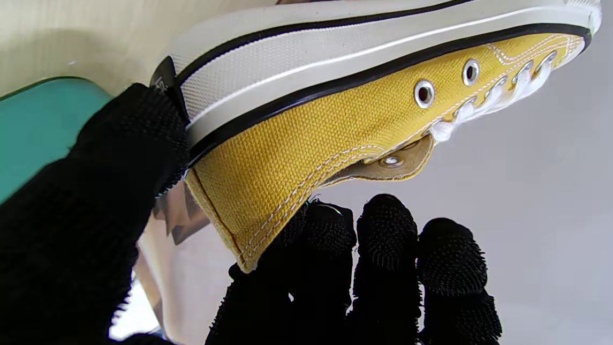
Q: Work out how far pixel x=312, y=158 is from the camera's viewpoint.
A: The depth is 9.5 cm.
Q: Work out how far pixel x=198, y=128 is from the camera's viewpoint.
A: The depth is 8.7 cm.
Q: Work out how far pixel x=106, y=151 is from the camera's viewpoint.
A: The depth is 6.4 cm.
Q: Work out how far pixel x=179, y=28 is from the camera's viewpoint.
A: The depth is 39.6 cm.
